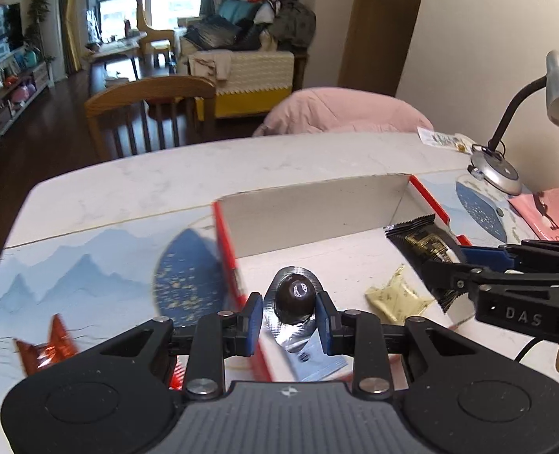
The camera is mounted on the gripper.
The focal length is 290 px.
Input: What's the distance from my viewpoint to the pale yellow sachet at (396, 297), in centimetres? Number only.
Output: 32.0
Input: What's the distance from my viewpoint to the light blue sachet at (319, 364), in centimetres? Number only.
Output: 28.4
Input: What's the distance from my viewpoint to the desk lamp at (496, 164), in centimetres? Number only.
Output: 62.0
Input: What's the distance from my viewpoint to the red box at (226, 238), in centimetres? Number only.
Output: 27.0
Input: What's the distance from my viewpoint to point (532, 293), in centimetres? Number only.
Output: 10.1
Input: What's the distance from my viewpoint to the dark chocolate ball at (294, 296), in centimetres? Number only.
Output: 14.7
